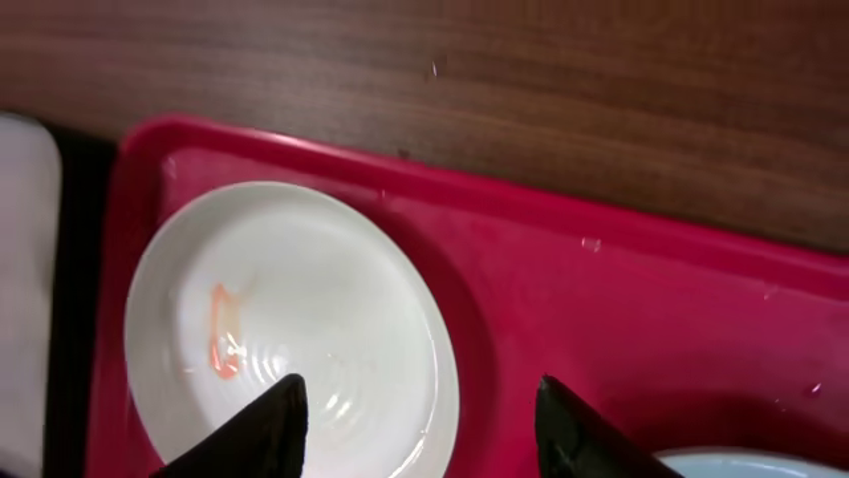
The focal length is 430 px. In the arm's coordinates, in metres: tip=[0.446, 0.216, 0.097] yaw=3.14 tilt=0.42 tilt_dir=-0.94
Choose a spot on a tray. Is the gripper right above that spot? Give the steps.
Tray: pixel (682, 318)
Spot straight below the gripper: (480, 295)
Offset right in the image ≈ 0.081 m
Offset up in the image ≈ -0.004 m
Image right, in the arm's axes = (cos(yaw), sin(yaw)) = (cos(3.14), sin(3.14)) = (-1.000, 0.002)
Image up, in the arm's axes = (-sin(yaw), cos(yaw)) = (-0.002, -1.000)
Move = offset right × image right + offset up × image up = 0.081 × (-1.000, 0.002) + (-0.004) × (-0.002, -1.000) = (-0.081, 0.004) m
Target = tip + move = (0.446, 0.216) + (-0.081, 0.004) = (0.365, 0.220) m
Length of the move = √((-0.081)² + 0.004²) = 0.081 m
Lined up (within 0.02 m)? 0.081 ≥ 0.02, so no
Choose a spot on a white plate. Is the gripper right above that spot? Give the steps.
White plate: pixel (269, 260)
Spot straight below the gripper: (480, 295)
Offset right in the image ≈ -0.108 m
Offset up in the image ≈ 0.012 m
Image right, in the arm's axes = (cos(yaw), sin(yaw)) = (cos(3.14), sin(3.14)) = (-1.000, 0.002)
Image up, in the arm's axes = (-sin(yaw), cos(yaw)) = (-0.002, -1.000)
Move = offset right × image right + offset up × image up = -0.108 × (-1.000, 0.002) + 0.012 × (-0.002, -1.000) = (0.108, -0.012) m
Target = tip + move = (0.446, 0.216) + (0.108, -0.012) = (0.554, 0.204) m
Length of the move = √(0.108² + (-0.012)²) = 0.109 m
Lined up (within 0.02 m)? 0.109 ≥ 0.02, so no
